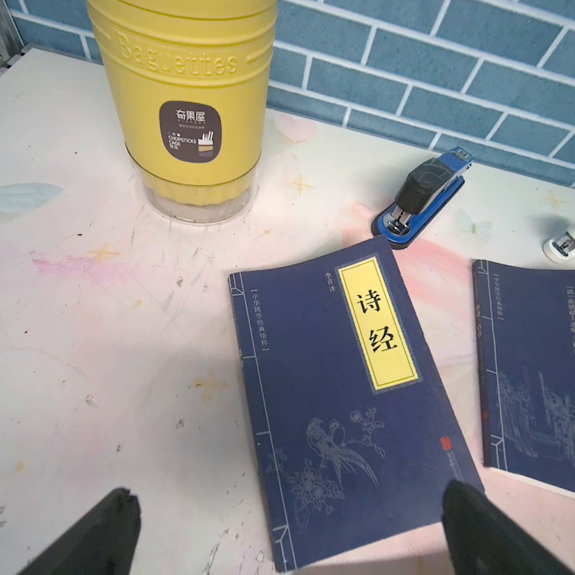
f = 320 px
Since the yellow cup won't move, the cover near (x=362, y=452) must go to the left in the image to meet it.
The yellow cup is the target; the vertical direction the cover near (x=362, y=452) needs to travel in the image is up.
